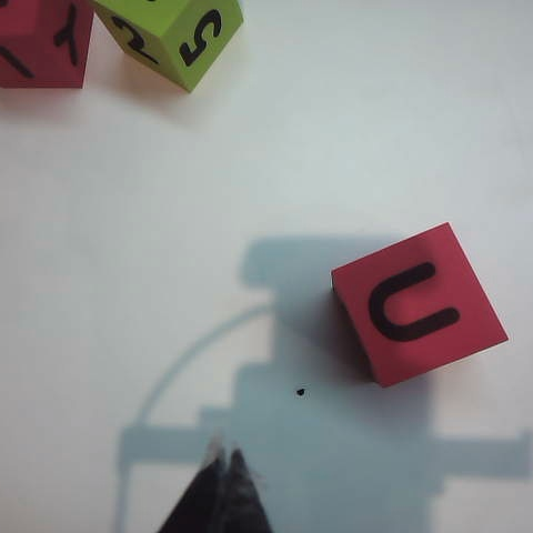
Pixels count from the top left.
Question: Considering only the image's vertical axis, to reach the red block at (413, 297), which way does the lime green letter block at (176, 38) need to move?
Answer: down

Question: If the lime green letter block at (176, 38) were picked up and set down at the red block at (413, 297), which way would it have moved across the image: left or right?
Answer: right

